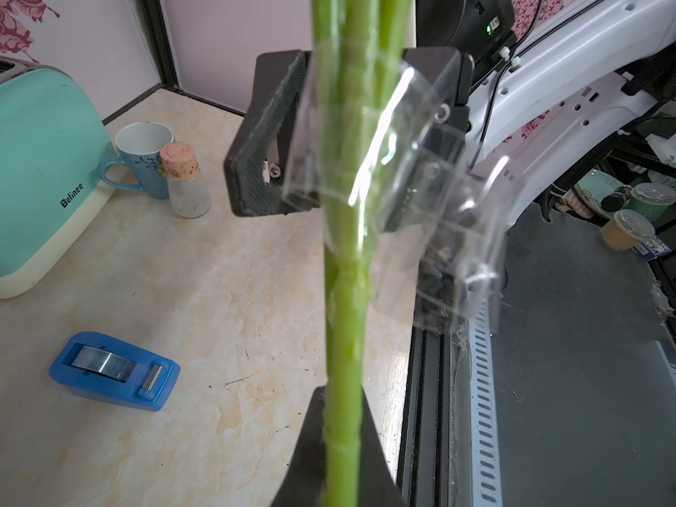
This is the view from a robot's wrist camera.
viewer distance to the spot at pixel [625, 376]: 49.9 cm
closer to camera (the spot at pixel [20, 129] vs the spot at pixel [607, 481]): the spot at pixel [20, 129]
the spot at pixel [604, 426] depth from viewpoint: 44.2 cm
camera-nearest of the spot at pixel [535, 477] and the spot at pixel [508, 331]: the spot at pixel [535, 477]
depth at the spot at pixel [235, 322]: 41.9 cm
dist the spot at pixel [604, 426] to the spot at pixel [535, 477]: 15.5 cm
